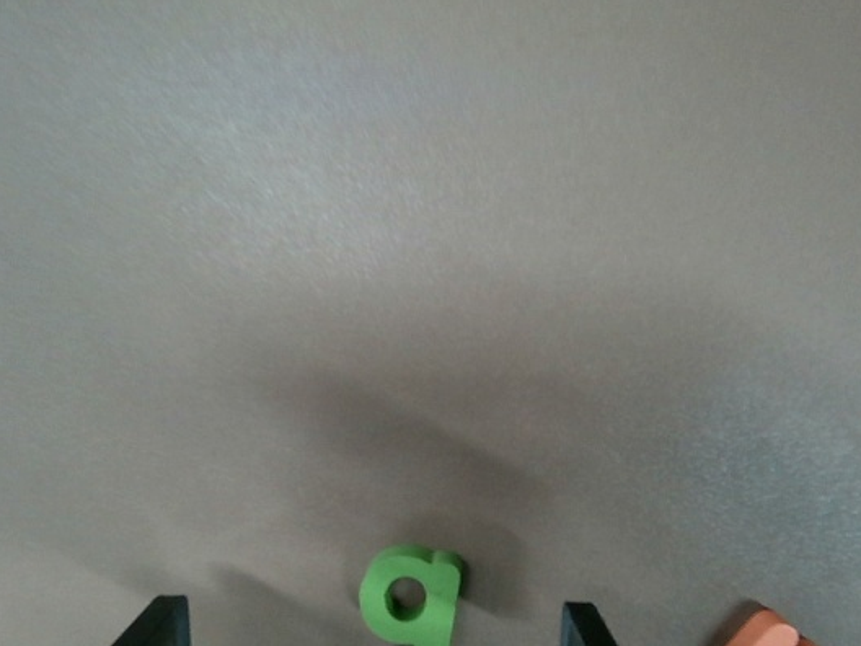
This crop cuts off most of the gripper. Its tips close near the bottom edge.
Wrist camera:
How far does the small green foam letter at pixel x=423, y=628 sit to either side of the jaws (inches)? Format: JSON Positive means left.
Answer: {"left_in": -0.5}
